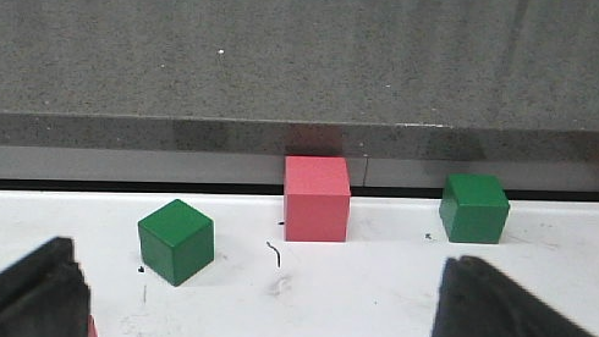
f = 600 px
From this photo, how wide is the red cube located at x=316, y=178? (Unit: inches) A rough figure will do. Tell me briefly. The real width of the red cube located at x=316, y=178 is roughly 2 inches.
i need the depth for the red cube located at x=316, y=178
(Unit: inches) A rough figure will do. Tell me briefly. The red cube located at x=316, y=178 sits 22 inches from the camera.
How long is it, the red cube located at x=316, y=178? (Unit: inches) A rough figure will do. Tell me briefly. The span of the red cube located at x=316, y=178 along its longest direction is 3 inches.
